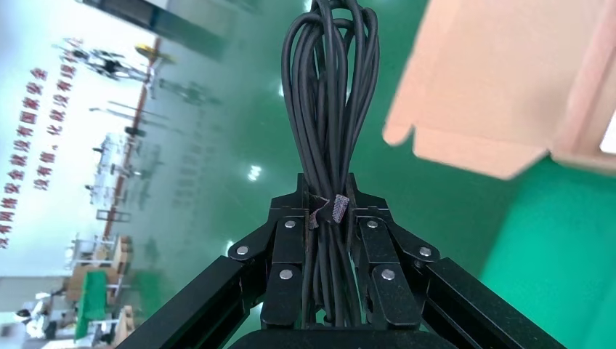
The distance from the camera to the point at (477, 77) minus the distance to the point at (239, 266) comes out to 13 inches.
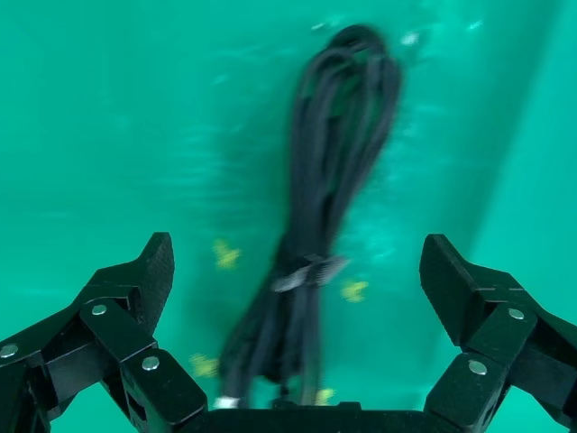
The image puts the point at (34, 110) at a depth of 7 inches.
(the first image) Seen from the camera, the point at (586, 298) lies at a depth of 13 inches.
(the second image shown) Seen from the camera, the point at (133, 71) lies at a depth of 7 inches.
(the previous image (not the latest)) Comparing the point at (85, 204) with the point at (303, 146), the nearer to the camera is the point at (303, 146).
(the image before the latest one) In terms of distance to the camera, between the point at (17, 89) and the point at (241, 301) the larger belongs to the point at (17, 89).
